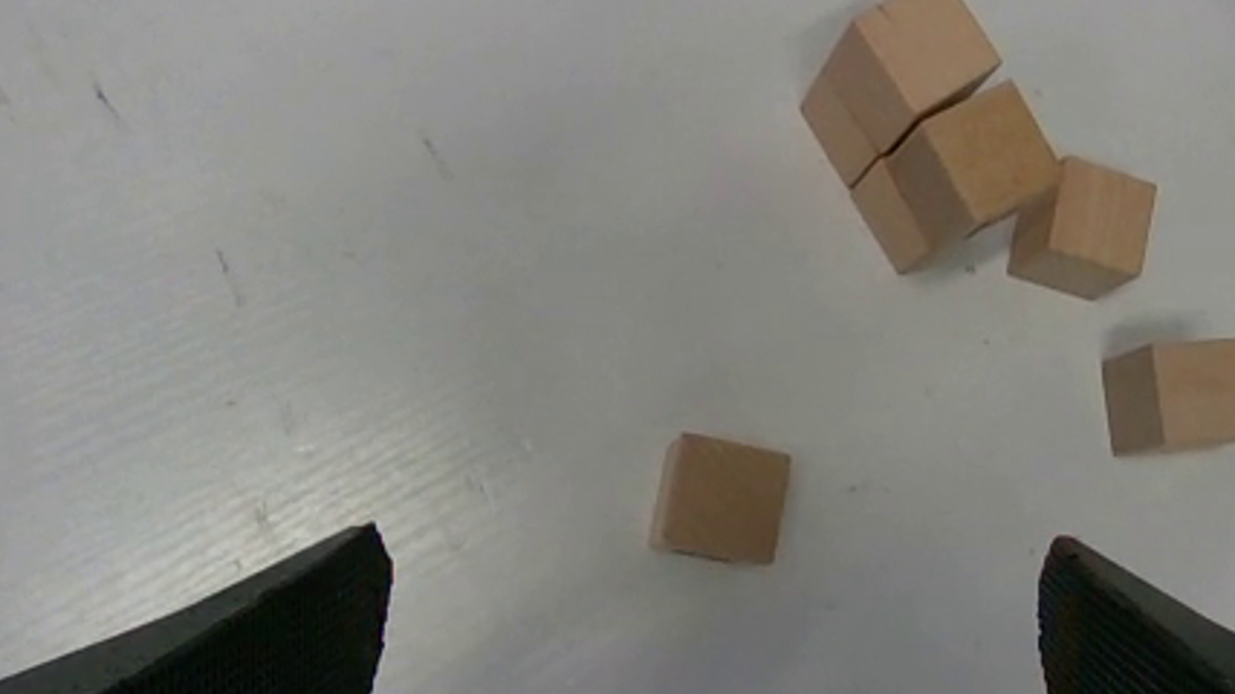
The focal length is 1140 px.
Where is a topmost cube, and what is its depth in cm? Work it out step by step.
Position in the image: (912, 56)
Edges: (854, 23), (926, 117)
Span in the image = √((926 - 854)² + (117 - 23)²) = 118 px
Actual span ≈ 3.0 cm
Distance from the camera = focal length × actual span / span in the image = 1140 × 3.0 / 118 = 29.0 cm
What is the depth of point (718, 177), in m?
0.34
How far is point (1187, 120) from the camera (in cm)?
37.2
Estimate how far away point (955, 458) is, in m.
0.34
